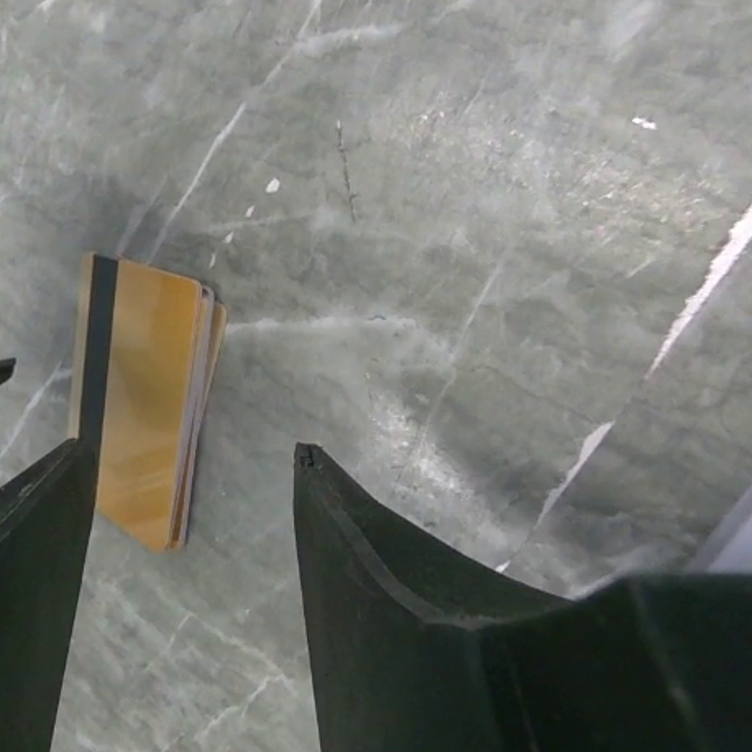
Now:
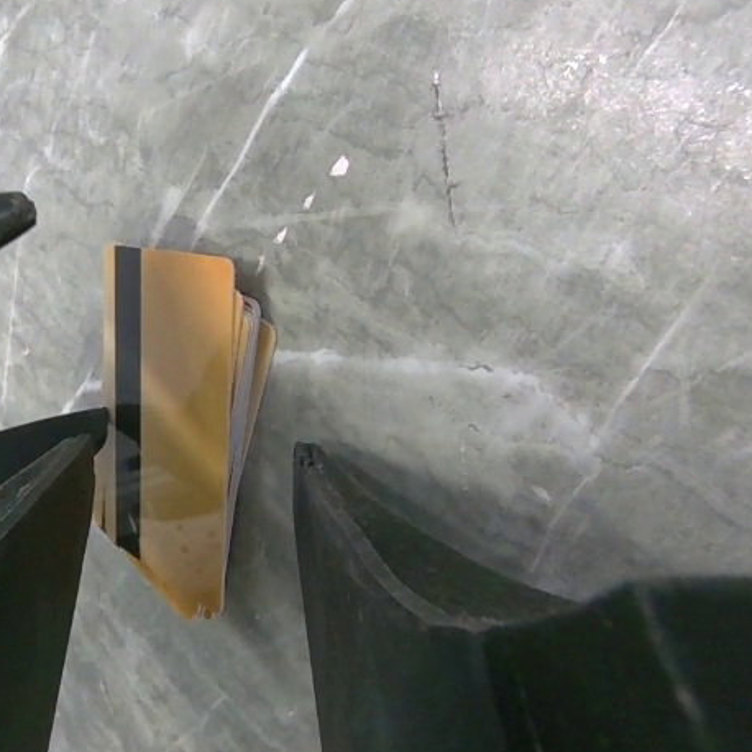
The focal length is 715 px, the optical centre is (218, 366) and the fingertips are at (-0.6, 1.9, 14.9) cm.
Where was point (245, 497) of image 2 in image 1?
[204, 443]
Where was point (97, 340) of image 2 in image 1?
[68, 336]
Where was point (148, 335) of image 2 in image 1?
[118, 331]
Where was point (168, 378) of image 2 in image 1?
[135, 365]
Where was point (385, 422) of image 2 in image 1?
[312, 366]
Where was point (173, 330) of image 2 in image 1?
[142, 327]
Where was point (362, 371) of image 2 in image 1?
[294, 331]
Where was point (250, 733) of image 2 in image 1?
[213, 638]
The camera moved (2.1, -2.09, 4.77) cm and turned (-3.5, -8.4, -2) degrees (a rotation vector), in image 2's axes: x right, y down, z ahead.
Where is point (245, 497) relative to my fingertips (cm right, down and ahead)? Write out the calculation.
Match in image 1: (204, 443)
Lens distortion: small
Without the rotation = (204, 443) rotated by (3.5, 8.4, 2) degrees = (307, 401)
Shift in y = 401 - 497 = -96 px
Pixels from centre = 401 - 366 = 35 px
Depth = (focal length · move down - pixels from centre · move ahead) / shift = (715 · (-2.09) - 35 · 4.77) / (-96) = (-1494.35 - 166.95) / (-96) = -1661.3 / (-96) = 17.3 cm
Right of the camera = (x - centre x) · depth / focal length = (245 - 218) · 17.3 / 715 = 0.7 cm
Down from the camera = (y - centre y) · depth / focal length = (497 - 366) · 17.3 / 715 = 3.2 cm
From the fingertips = (right, down, depth) - fingertips = (0.7, 3.2, 17.3) - (-0.6, 1.9, 14.9) = (1.3, 1.3, 2.4) cm
Would closing now pinch that exact spot? no
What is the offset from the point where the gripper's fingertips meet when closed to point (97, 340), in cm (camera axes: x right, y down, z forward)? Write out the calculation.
Match in image 1: (68, 336)
Lens distortion: small
Without the rotation = (68, 336) rotated by (3.5, 8.4, 2) degrees = (176, 290)
Shift in x = 176 - 97 = 79 px
Pixels from centre = 176 - 218 = -42 px
Depth = (focal length · move right - pixels from centre · move ahead) / shift = (715 · 2.1 - (-42) · 4.77) / 79 = (1501.5 - (-200.34)) / 79 = 1701.84 / 79 = 21.5 cm
Right of the camera = (x - centre x) · depth / focal length = (97 - 218) · 21.5 / 715 = -3.6 cm
Down from the camera = (y - centre y) · depth / focal length = (340 - 366) · 21.5 / 715 = -0.8 cm
From the fingertips = (right, down, depth) - fingertips = (-3.6, -0.8, 21.5) - (-0.6, 1.9, 14.9) = (-3.0, -2.7, 6.6) cm
Would closing now pinch that exact spot? no
